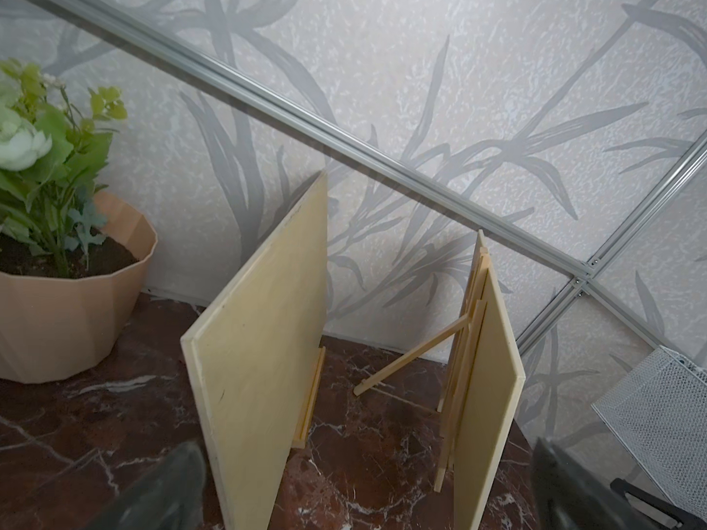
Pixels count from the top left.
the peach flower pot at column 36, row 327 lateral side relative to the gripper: left
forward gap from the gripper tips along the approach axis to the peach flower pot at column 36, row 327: 9 inches
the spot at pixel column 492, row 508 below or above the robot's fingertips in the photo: below
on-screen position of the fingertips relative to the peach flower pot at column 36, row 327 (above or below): below
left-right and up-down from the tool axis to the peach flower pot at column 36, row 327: left 14 inches, then down 5 inches
